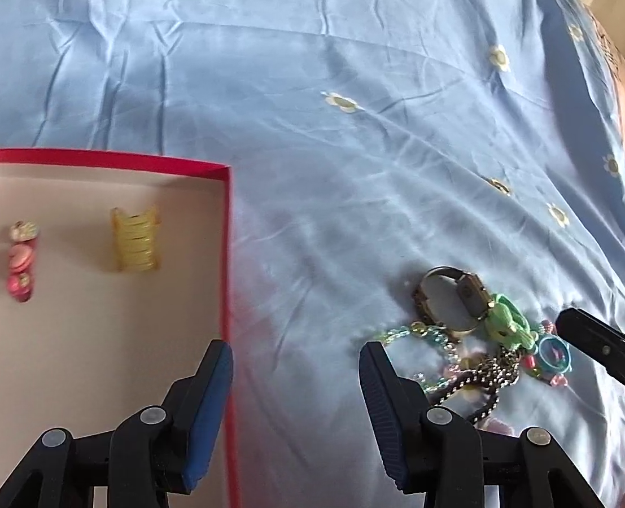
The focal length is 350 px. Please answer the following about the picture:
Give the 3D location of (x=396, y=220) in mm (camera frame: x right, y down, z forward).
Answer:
(70, -28, 287)

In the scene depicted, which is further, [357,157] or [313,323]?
[357,157]

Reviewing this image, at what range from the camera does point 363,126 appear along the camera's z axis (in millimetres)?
351

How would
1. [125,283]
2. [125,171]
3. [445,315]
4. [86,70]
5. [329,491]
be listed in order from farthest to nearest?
[86,70]
[445,315]
[125,171]
[125,283]
[329,491]

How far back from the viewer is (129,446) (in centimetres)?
6.2

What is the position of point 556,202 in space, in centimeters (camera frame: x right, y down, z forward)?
(37.8, -8.1, 43.7)

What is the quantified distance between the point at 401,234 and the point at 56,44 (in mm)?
426

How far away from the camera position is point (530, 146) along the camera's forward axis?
50.0cm

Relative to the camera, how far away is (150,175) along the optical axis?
23.0cm

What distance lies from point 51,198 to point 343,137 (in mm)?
267

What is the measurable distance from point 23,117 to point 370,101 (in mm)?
404

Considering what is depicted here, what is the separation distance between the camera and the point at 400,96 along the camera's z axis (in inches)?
16.14

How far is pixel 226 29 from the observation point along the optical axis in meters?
0.35

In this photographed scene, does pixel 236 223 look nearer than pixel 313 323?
No

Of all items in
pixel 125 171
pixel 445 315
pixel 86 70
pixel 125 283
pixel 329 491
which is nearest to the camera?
pixel 329 491

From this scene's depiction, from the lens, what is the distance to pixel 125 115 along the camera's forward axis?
0.28m

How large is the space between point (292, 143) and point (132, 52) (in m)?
0.23

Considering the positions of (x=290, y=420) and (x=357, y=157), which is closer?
(x=290, y=420)

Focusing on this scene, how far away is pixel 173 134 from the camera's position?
278 millimetres

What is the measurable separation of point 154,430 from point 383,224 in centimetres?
24.2

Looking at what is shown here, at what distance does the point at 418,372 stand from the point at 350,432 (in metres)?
0.06

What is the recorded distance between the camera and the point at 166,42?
32.3 cm

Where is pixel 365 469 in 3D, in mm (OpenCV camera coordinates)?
(30, 118, 163)
